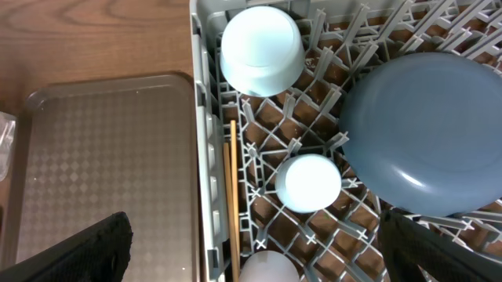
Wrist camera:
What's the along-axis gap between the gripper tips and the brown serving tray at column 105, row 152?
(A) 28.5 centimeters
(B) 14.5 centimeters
A
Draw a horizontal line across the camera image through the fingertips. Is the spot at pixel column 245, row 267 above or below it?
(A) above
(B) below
B
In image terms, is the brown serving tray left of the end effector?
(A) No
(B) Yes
B
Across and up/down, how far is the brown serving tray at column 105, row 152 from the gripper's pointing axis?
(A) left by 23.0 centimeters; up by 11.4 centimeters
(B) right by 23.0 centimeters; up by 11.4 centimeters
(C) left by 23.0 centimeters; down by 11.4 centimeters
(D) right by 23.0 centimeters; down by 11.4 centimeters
C
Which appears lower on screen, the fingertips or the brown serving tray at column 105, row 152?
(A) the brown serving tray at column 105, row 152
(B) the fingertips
B
